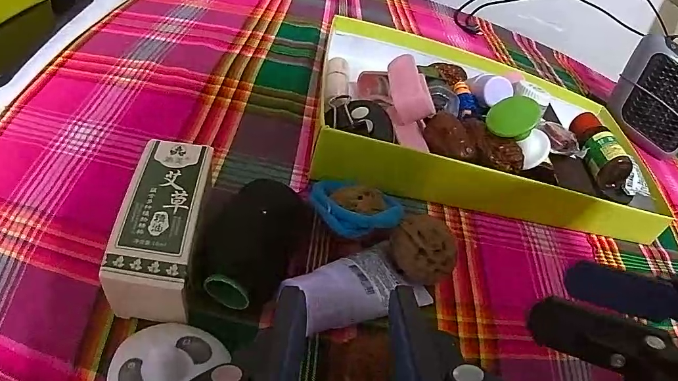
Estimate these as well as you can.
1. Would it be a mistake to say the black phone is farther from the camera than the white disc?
no
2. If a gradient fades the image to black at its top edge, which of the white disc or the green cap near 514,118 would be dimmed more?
the green cap
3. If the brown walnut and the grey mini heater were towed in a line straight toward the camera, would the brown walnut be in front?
yes
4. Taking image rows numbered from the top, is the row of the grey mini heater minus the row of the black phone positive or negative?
positive
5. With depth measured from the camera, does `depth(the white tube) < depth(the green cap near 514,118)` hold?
yes
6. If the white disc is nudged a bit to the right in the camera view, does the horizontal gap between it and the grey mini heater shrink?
yes
